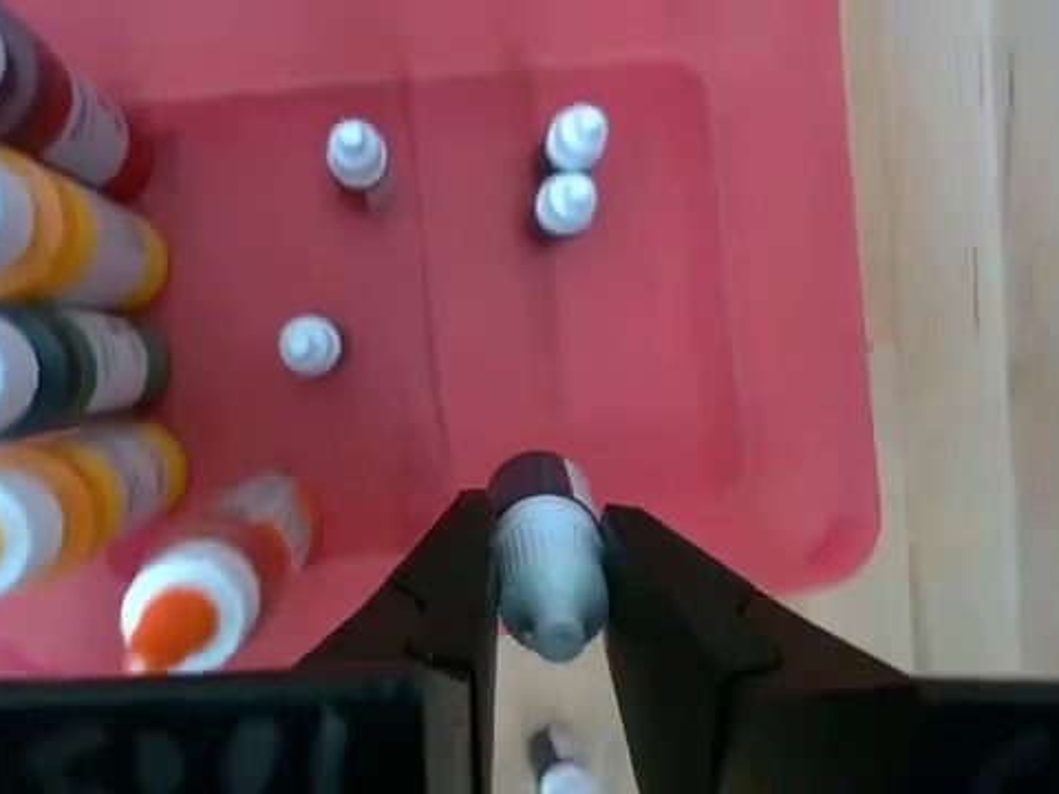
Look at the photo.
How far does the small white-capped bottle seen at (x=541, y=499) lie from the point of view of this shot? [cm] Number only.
10.1

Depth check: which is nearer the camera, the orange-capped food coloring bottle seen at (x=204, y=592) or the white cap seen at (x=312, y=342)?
orange-capped food coloring bottle

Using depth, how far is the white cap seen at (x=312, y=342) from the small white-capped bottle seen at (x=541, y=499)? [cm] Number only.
12.3

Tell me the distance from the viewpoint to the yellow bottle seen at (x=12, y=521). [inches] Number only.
5.9

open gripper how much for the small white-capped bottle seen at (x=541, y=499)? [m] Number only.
0.012

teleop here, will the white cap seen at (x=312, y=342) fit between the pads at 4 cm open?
yep

